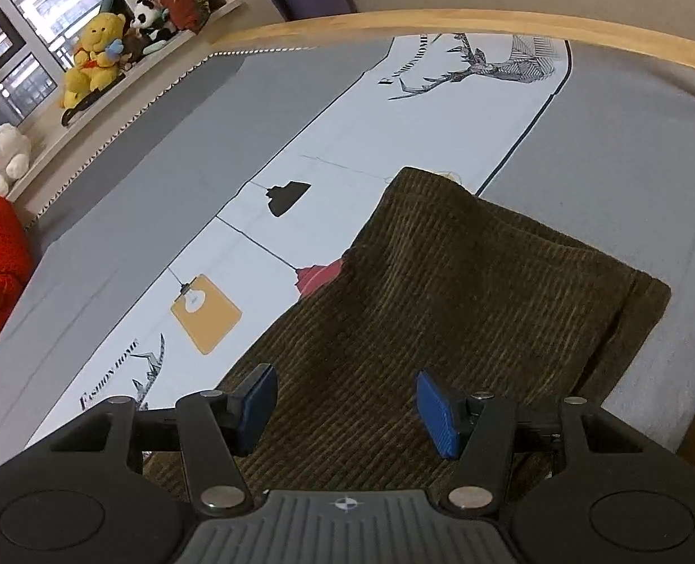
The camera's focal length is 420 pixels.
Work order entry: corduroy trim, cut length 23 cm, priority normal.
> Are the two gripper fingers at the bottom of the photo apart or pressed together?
The gripper fingers are apart, with a gap between them.
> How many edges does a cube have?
A cube has twelve edges.
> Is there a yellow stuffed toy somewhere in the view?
Yes, a yellow stuffed toy sits near the top left.
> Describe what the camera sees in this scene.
A brown ribbed piece of fabric lies on a gray and white surface printed with lamp shapes and antlered animals. Stuffed toys sit on a ledge by a window at the upper left. The dark gripper with blue pads is visible along the bottom edge.
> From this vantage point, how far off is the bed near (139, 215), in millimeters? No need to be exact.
681
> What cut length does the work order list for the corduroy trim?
The work order lists a cut length of 23 cm.
